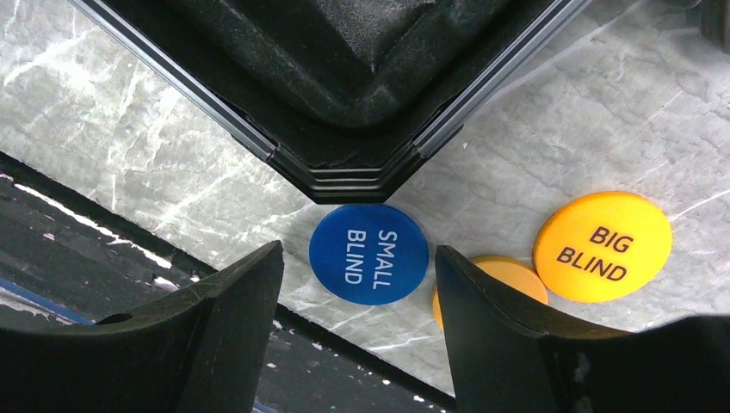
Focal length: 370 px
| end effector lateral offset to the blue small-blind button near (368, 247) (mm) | right by 5 |
